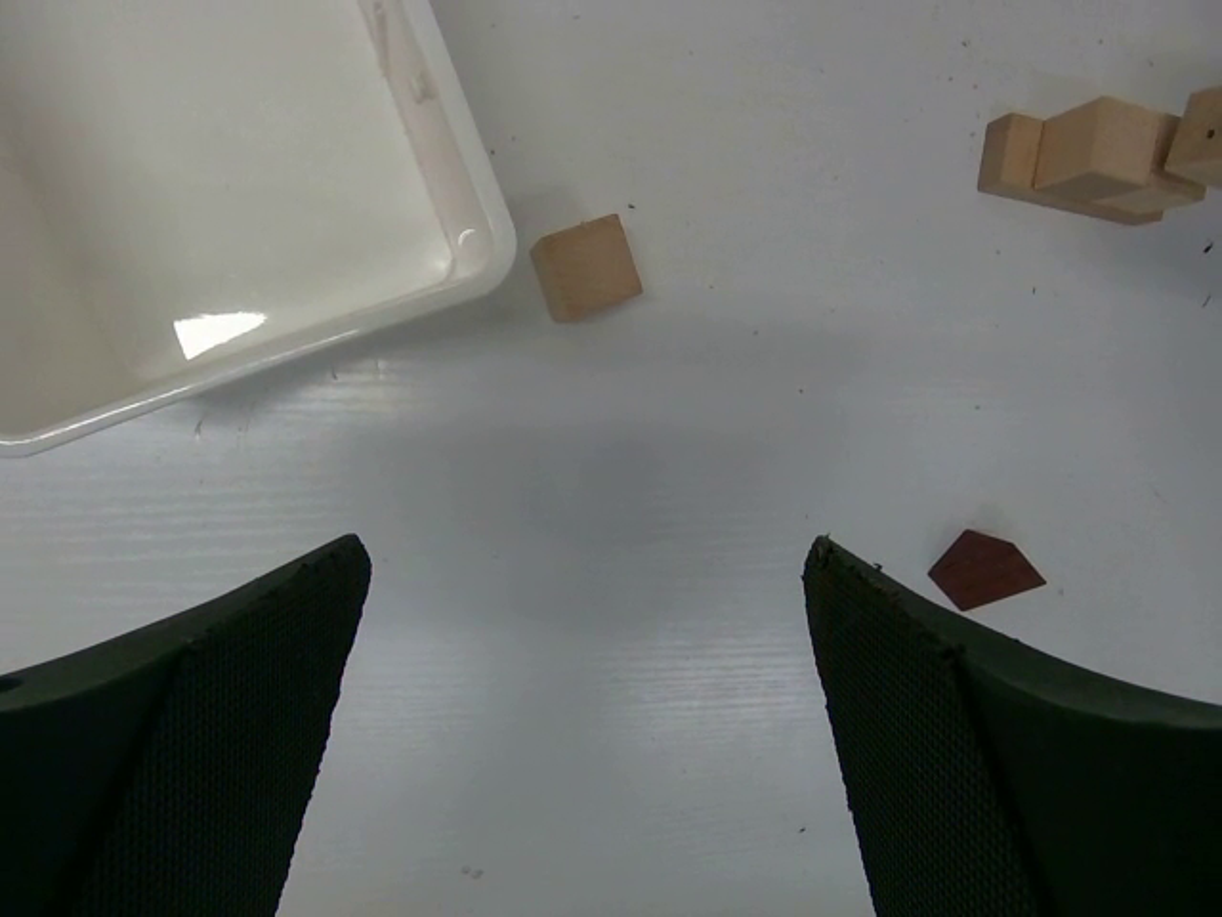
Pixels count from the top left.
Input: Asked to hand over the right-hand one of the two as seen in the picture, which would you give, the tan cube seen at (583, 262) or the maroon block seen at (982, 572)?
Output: the maroon block
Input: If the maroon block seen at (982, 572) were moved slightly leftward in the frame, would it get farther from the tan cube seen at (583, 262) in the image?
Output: no
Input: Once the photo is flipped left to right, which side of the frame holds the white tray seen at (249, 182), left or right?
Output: right
